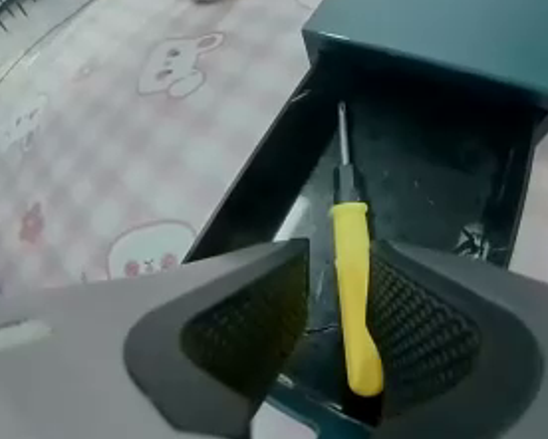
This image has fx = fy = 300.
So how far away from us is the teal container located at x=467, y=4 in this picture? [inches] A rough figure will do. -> 4
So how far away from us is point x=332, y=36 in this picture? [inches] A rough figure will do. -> 5
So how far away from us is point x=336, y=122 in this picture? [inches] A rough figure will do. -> 7
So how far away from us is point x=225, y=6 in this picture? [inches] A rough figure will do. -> 10
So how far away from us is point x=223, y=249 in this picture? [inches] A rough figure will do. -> 6
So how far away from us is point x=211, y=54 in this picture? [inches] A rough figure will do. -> 10
